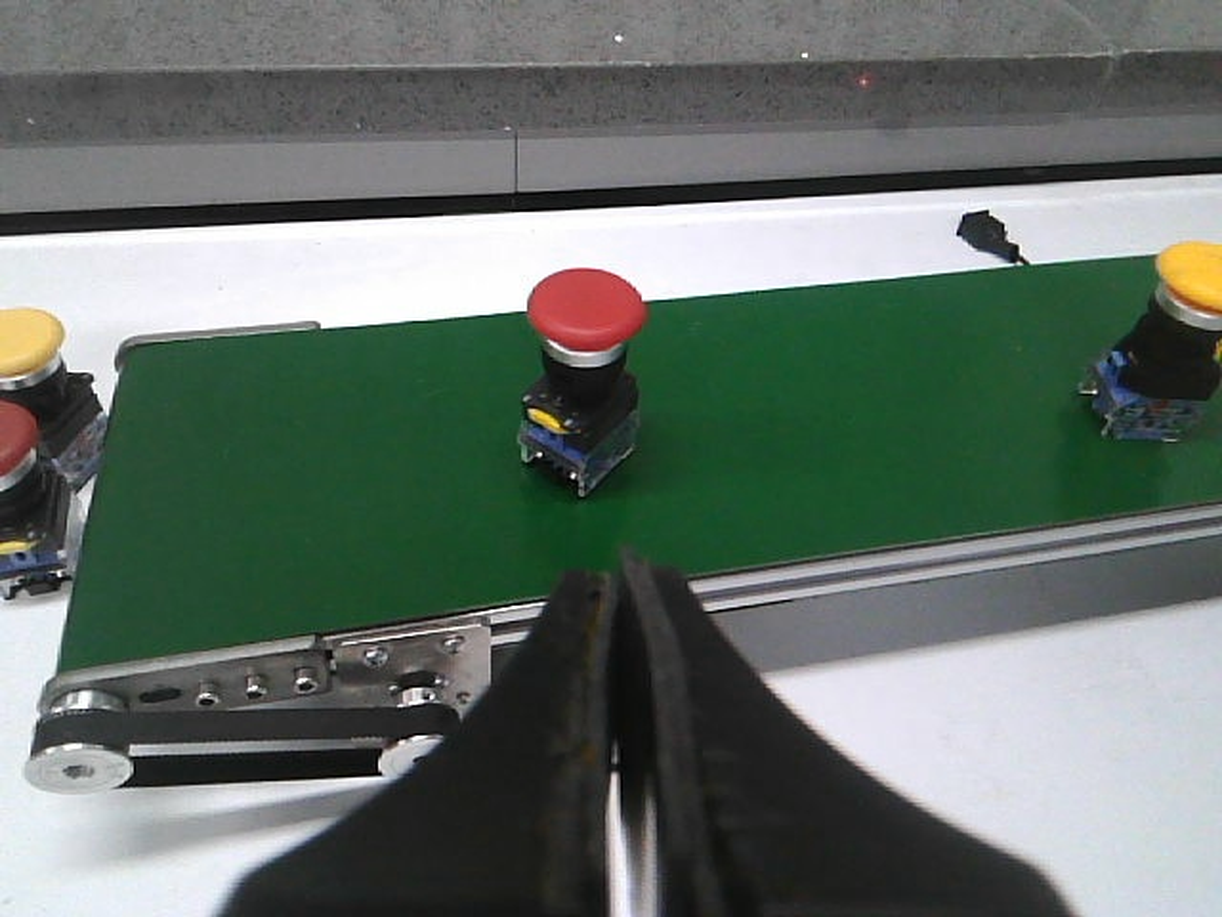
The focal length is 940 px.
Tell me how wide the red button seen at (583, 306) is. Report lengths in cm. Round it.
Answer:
About 4 centimetres
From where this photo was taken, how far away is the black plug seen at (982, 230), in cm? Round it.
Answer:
About 60 centimetres
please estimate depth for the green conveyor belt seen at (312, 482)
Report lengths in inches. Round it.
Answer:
About 13 inches
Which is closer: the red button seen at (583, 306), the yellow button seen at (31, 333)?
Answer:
The red button
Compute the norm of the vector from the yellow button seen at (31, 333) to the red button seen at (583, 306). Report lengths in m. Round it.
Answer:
About 0.23 metres
